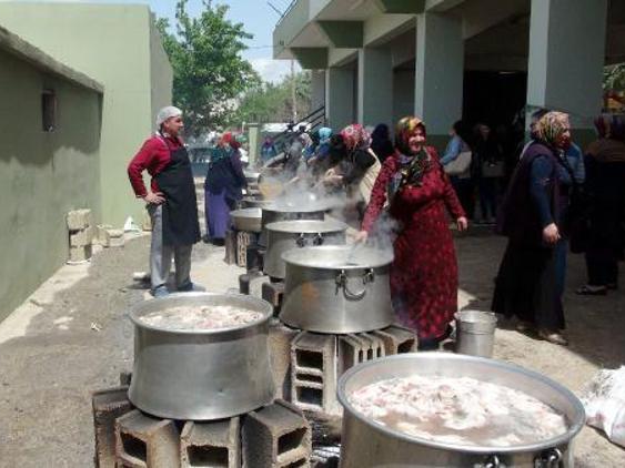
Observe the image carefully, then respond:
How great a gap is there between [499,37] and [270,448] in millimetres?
14427

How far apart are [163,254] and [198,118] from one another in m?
31.0

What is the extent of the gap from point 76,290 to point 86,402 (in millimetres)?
3252

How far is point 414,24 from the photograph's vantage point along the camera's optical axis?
42.1ft

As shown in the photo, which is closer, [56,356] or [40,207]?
[56,356]

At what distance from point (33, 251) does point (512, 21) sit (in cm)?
977

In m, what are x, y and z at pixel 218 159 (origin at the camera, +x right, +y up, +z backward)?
(-1.41, 1.12, -10.01)

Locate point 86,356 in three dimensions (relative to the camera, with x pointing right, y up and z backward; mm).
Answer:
(-1687, -915, -4943)

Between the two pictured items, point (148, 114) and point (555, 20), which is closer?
point (555, 20)

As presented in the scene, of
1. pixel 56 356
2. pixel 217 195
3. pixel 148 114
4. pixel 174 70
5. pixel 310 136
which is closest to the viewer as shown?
pixel 56 356

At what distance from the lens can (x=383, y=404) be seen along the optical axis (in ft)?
7.49

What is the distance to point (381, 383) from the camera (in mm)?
2454

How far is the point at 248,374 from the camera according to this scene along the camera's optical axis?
285 cm

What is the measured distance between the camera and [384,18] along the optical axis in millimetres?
14171

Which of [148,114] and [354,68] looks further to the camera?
[354,68]

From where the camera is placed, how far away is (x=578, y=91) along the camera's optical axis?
7.41m

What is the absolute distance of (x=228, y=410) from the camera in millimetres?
2795

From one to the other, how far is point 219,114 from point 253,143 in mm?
8755

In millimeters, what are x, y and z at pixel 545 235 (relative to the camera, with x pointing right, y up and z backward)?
(1622, -12, -4807)

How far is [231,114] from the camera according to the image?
128 ft

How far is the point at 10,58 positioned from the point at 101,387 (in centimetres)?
384

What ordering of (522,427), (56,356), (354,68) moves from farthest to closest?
(354,68) > (56,356) > (522,427)

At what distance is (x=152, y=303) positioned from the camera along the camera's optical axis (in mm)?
3298
